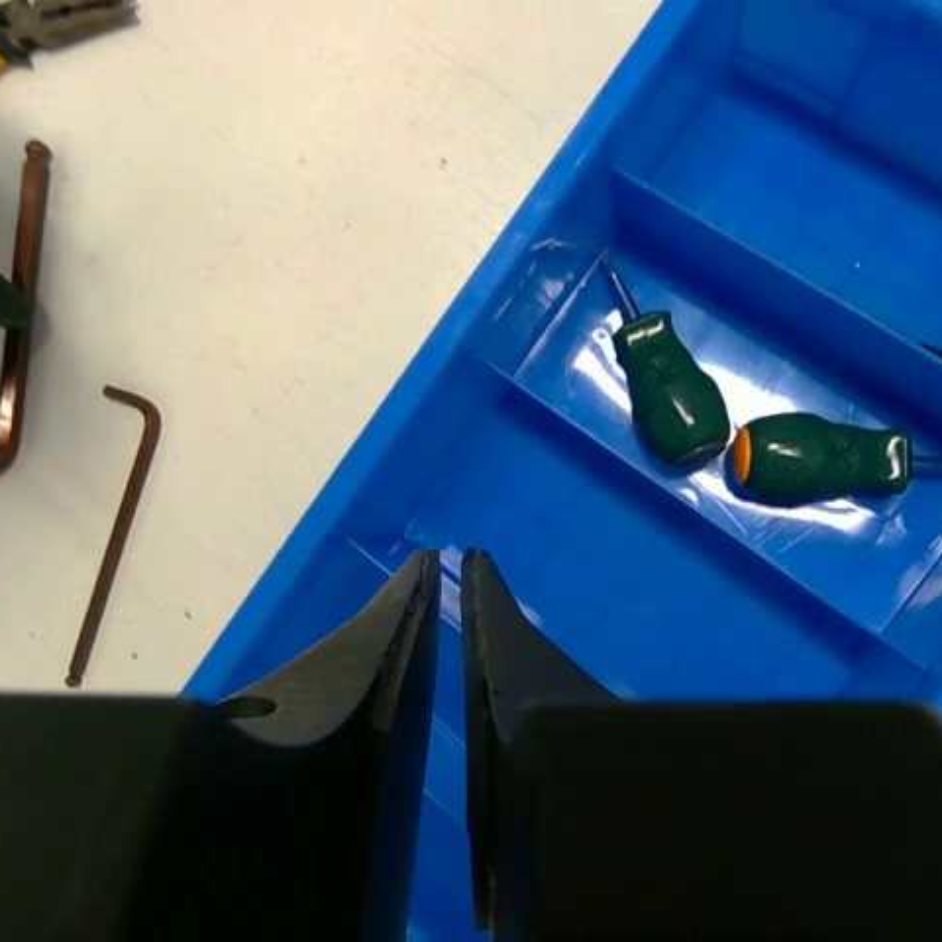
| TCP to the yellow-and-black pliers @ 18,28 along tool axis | 35 cm |
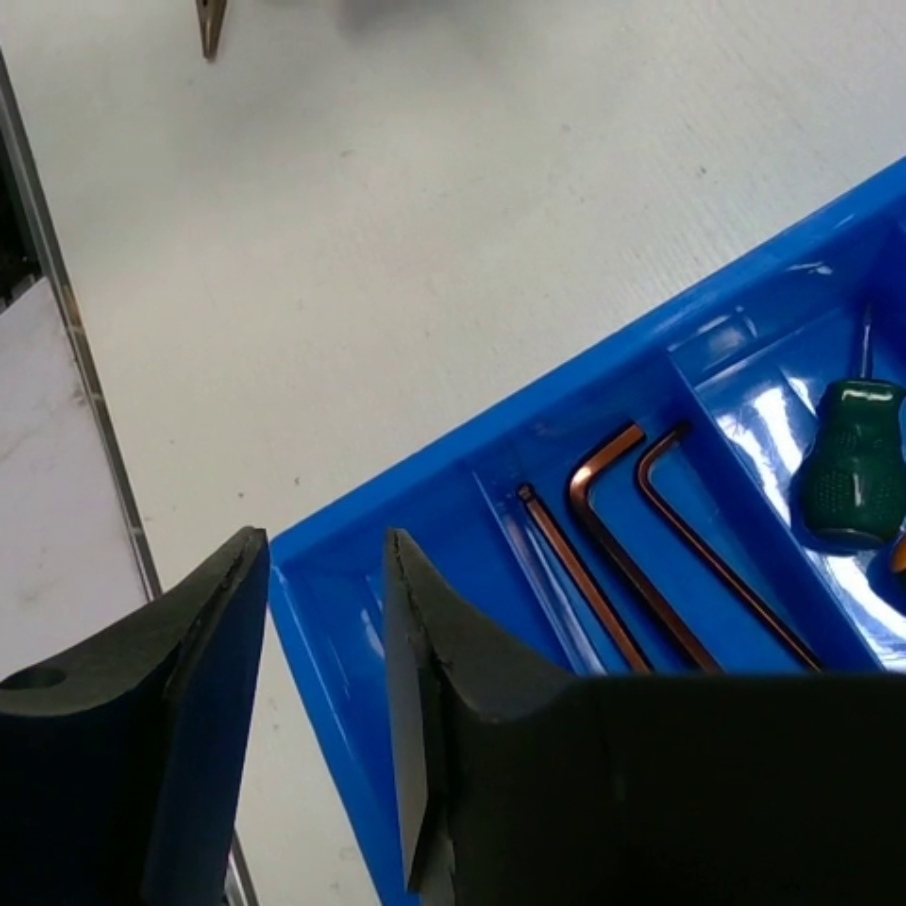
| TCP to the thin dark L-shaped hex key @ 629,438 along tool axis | 12 cm |
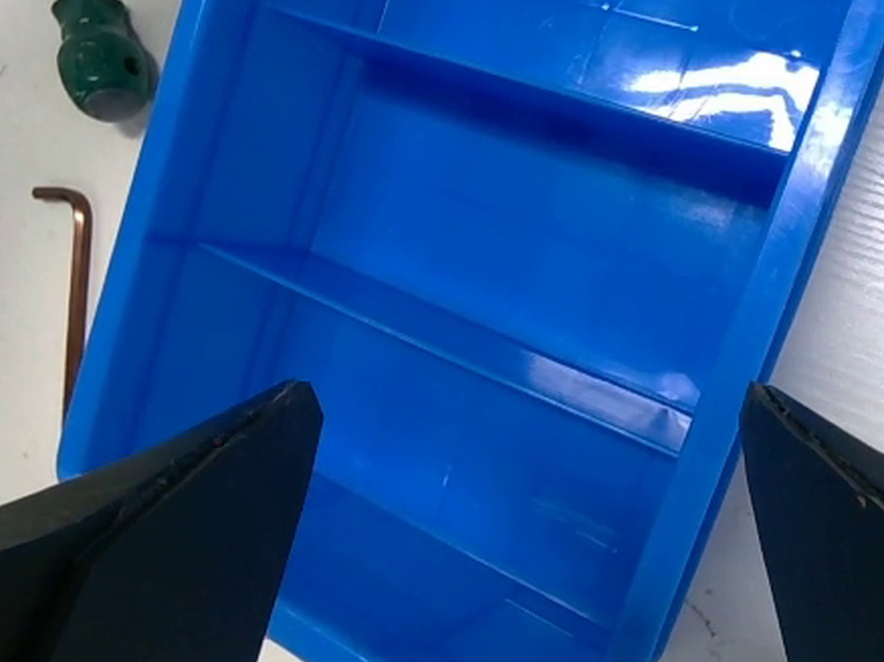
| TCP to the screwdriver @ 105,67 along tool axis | 21 cm |
